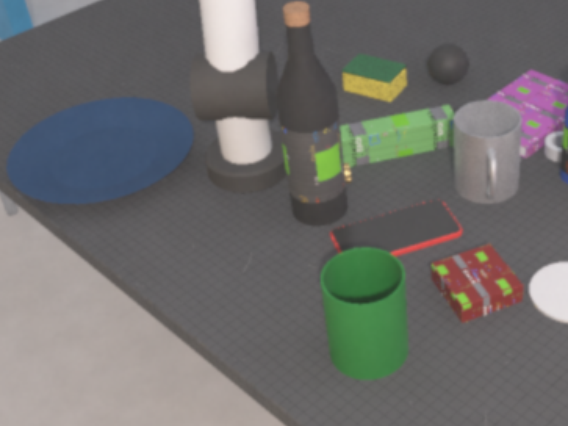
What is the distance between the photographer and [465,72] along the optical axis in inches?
57.10

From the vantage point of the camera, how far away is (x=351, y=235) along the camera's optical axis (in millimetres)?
1209

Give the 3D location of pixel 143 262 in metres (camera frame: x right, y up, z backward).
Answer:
(-0.178, -0.063, -1.231)

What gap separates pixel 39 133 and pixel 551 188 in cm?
76.7

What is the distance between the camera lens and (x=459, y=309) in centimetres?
107.1

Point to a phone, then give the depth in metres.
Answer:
(399, 229), 1.207 metres

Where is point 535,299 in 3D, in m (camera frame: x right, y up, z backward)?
(0.299, -0.104, -1.085)

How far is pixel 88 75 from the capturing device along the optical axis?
1620mm

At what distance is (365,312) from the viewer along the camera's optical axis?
96.5cm

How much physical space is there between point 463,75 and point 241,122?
397 millimetres

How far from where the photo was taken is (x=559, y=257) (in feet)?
3.74

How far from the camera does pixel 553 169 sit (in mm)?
1278

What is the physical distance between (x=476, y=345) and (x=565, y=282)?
14.8 cm

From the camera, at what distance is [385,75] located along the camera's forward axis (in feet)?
4.74

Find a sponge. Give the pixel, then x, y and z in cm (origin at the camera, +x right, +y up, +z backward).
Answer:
(374, 77), at (14.2, 21.1, -144.5)
